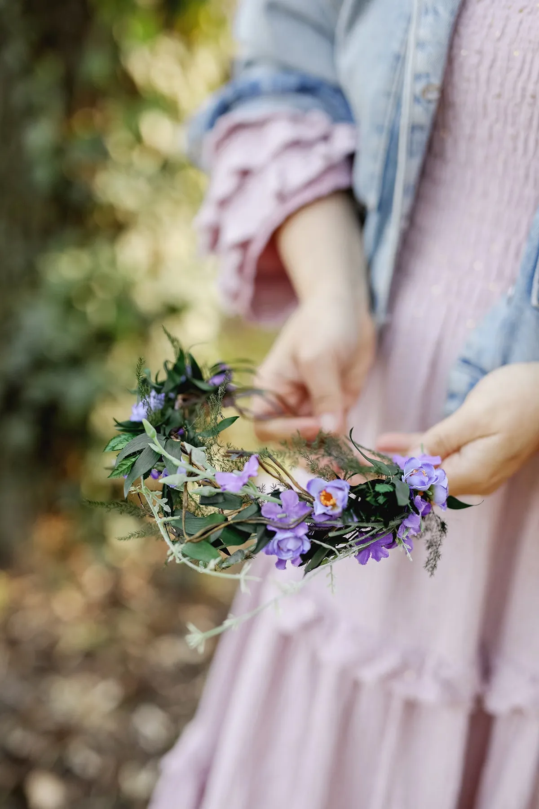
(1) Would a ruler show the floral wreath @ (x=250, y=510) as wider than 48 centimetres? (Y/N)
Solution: N
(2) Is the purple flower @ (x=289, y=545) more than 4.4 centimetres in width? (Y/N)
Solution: N
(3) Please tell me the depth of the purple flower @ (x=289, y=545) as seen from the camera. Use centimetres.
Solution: 50.8 centimetres.
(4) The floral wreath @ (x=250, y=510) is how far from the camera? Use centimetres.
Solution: Somewhere near 51.9 centimetres.
